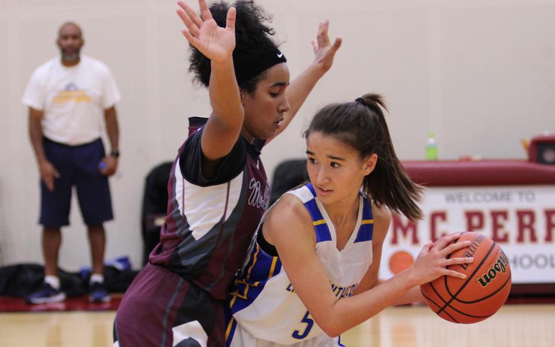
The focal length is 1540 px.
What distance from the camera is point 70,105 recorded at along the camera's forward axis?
12.5m

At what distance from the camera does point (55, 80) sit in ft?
40.9

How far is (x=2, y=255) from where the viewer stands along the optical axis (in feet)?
47.3

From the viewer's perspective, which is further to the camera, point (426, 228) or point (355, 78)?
point (355, 78)

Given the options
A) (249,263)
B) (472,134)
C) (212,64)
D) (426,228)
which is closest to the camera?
(212,64)

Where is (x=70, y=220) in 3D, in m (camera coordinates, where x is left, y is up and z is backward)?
(1.91, -0.43, -14.18)

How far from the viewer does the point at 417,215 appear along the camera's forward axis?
5.21 meters

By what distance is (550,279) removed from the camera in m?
11.2

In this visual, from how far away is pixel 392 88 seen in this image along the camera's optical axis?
14208 millimetres

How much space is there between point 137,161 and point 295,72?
171cm

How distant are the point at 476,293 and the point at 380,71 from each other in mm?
9602

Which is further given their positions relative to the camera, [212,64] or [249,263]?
[249,263]

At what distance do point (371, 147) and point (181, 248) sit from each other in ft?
2.23

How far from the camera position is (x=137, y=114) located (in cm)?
1438

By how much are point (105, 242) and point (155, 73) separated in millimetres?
2299

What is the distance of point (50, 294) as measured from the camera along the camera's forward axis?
39.8 feet

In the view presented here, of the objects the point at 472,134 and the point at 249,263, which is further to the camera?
the point at 472,134

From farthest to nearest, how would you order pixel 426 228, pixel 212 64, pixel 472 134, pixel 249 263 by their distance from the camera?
1. pixel 472 134
2. pixel 426 228
3. pixel 249 263
4. pixel 212 64

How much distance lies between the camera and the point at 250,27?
5086 mm

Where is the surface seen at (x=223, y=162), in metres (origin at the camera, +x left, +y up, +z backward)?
(0.16, 0.03, -4.49)

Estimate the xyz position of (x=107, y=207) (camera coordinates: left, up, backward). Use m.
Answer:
(1.37, -0.27, -12.43)

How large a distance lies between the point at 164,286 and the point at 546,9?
9.78m

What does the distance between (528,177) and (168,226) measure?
6700mm
